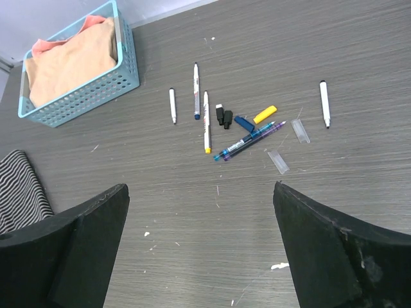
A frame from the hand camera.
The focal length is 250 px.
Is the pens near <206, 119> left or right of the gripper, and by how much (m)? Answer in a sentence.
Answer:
To be in line with the pens near <206, 119>, the fingertips should slide 0.010 m to the right.
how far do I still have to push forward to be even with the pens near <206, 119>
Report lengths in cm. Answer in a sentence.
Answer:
Only counting the approach direction, the pens near <206, 119> is forward of the fingertip plane by 27.5 cm.
